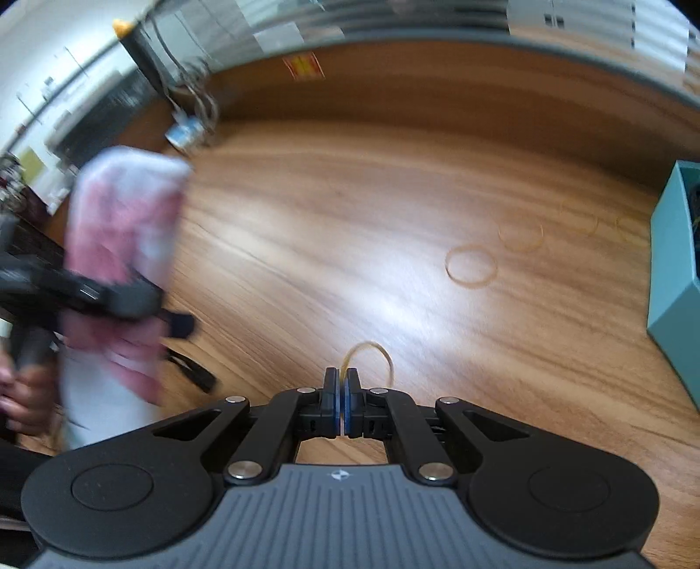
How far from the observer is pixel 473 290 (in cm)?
25.6

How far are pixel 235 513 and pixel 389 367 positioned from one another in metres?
0.211

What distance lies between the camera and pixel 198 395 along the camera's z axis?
0.936 feet

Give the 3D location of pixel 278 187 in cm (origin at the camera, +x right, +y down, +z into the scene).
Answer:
(-9.4, -15.0, 40.7)

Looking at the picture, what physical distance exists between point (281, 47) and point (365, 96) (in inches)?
6.37

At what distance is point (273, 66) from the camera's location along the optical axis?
426 mm

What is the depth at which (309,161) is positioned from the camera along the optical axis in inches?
16.38

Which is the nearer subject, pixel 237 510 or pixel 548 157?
pixel 237 510

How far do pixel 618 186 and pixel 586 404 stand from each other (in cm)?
24.9

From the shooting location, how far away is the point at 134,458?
51 mm

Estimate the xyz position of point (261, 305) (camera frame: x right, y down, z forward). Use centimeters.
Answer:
(-8.8, 0.5, 31.7)

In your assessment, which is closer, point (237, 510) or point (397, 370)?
point (237, 510)

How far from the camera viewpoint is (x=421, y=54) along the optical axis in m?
0.306

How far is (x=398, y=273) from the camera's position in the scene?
0.286 metres

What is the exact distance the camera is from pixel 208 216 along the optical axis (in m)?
0.429

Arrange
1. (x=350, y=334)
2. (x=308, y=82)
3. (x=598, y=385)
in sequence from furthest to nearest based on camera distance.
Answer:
1. (x=308, y=82)
2. (x=350, y=334)
3. (x=598, y=385)

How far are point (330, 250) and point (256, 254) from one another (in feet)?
0.300

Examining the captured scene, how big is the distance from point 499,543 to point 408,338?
8.62 inches

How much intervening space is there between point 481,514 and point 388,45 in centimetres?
45.0

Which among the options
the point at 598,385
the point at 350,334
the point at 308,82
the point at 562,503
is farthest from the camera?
the point at 308,82

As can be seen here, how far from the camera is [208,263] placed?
376 millimetres

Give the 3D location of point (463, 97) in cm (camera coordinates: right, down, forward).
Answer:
(14.2, -25.1, 32.7)

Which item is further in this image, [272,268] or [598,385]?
[272,268]
